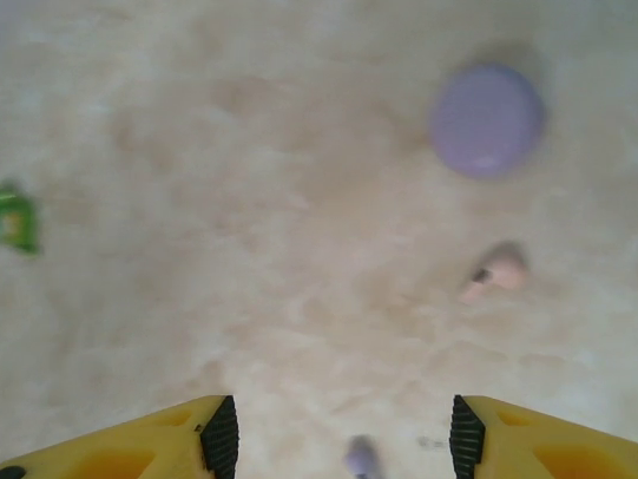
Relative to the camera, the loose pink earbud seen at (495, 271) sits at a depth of 8 inches.
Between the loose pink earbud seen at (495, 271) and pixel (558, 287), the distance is 1 inch.
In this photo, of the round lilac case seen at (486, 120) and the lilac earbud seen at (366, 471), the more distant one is the lilac earbud.
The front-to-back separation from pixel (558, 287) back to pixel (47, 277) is 11 inches.
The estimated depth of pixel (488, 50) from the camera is 8 inches.
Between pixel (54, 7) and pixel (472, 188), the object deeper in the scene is pixel (54, 7).
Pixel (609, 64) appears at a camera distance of 7 inches.
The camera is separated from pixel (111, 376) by 15 inches.
